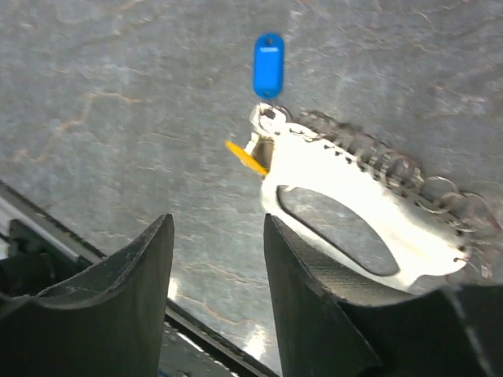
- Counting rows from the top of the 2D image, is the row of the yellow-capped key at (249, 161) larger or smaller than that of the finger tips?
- smaller
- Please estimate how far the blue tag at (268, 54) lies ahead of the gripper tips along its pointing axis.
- 15.8 centimeters
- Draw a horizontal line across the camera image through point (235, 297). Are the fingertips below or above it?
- above
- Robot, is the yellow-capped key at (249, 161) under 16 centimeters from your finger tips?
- yes
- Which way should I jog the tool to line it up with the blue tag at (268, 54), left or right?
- right
